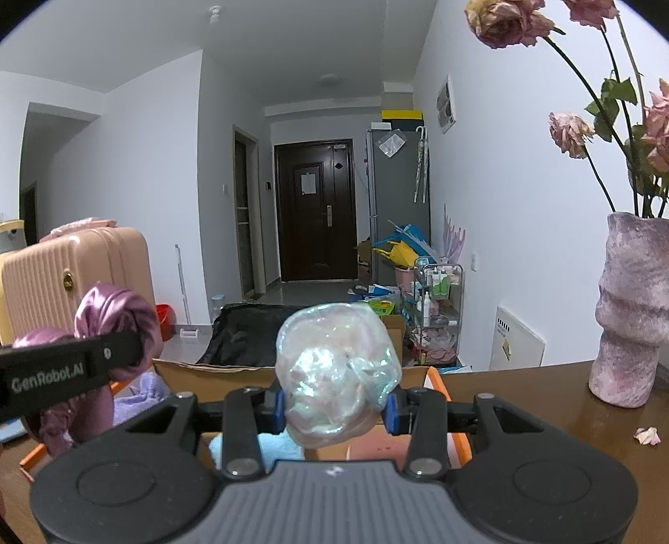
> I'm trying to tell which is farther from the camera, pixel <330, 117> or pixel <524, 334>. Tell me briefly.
As for pixel <330, 117> and pixel <524, 334>, the farther away is pixel <330, 117>.
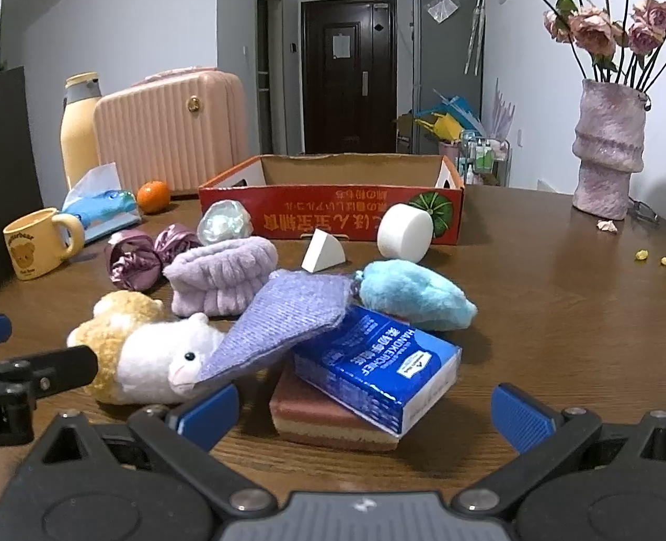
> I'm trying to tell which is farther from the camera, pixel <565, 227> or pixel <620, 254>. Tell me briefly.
As for pixel <565, 227> and pixel <620, 254>, the farther away is pixel <565, 227>.
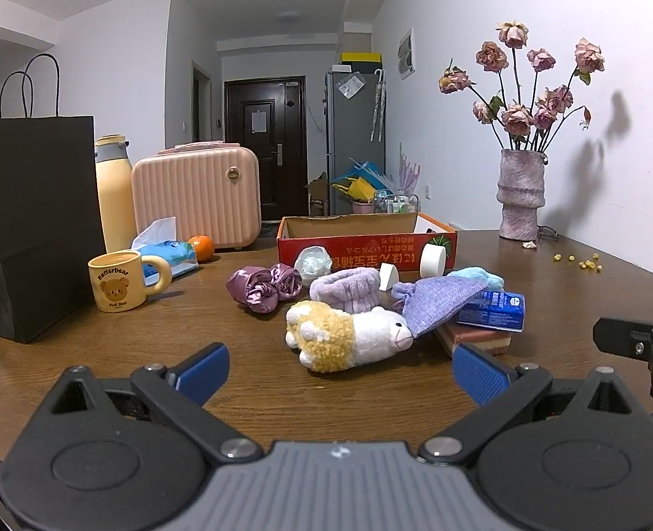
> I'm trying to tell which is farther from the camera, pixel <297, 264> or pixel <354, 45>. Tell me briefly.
As for pixel <297, 264> and pixel <354, 45>, the farther away is pixel <354, 45>.
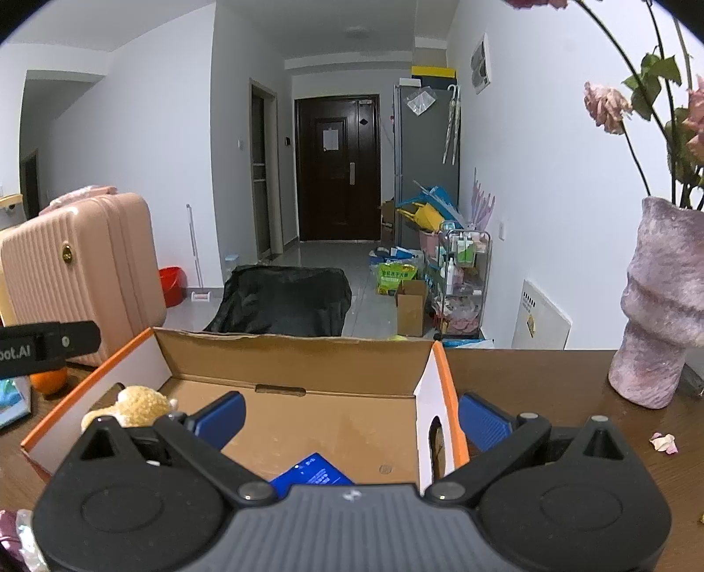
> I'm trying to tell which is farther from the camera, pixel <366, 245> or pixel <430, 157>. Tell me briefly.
As for pixel <366, 245> and pixel <430, 157>, the farther away is pixel <366, 245>.
